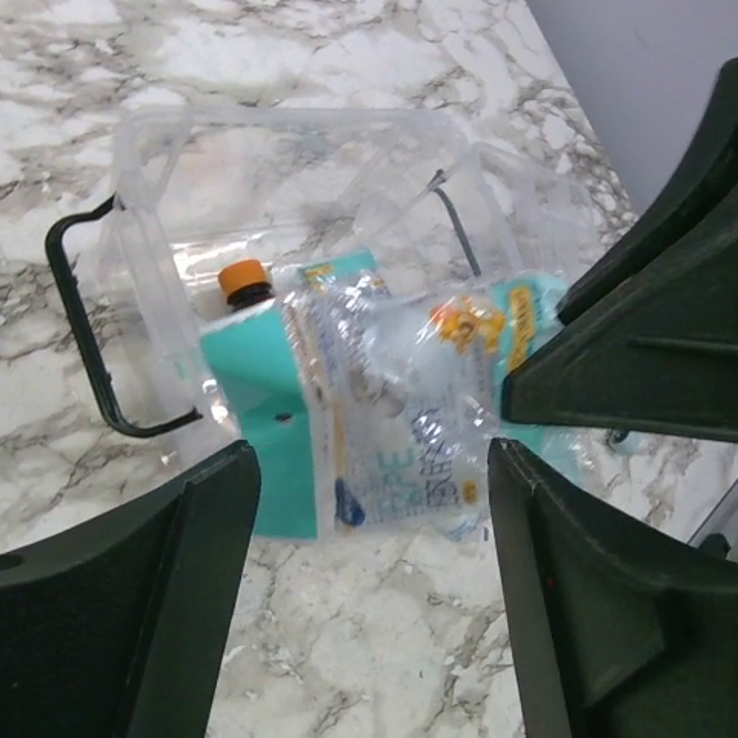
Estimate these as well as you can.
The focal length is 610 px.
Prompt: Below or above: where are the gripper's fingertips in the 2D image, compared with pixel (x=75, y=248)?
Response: below

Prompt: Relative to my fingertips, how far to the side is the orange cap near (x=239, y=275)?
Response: left by 89 millimeters

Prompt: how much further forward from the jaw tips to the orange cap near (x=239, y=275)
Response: 200 millimeters

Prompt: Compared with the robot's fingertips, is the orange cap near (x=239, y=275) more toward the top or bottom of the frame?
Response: top

